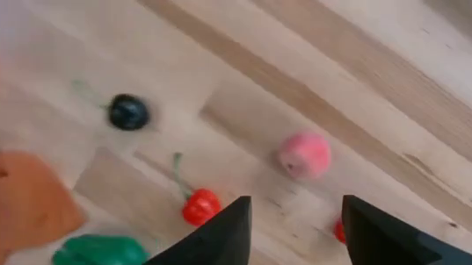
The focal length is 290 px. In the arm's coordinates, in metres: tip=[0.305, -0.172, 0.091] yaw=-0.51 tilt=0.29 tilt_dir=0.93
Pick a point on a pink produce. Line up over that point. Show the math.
Pink produce: pixel (304, 153)
Going straight down, the gripper lands at: (282, 174)
Error right in the picture ≈ 0.015 m
Error up in the picture ≈ 0.015 m
Picture right, in the arm's axes = (cos(yaw), sin(yaw)) = (cos(-0.51), sin(-0.51)) = (0.873, -0.488)
Picture up, in the arm's axes = (-sin(yaw), cos(yaw)) = (0.488, 0.873)
Move = error right × picture right + error up × picture up = 0.015 × (0.873, -0.488) + 0.015 × (0.488, 0.873) = (0.020, 0.006) m
Target = tip + move = (0.305, -0.172) + (0.020, 0.006) = (0.325, -0.166) m
Distance to move = √(0.020² + 0.006²) = 0.021 m
Lined up already (within 0.02 m)? 0.021 ≥ 0.02, so no
